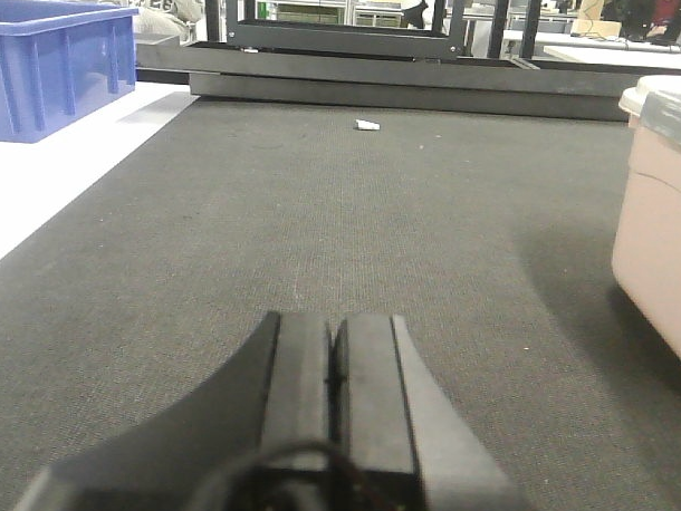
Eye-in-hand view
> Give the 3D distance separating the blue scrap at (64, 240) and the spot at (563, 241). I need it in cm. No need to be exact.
No blue scrap in view, so I can't say.
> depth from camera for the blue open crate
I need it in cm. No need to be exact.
Close to 75 cm.
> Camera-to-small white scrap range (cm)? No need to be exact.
About 86 cm from the camera.
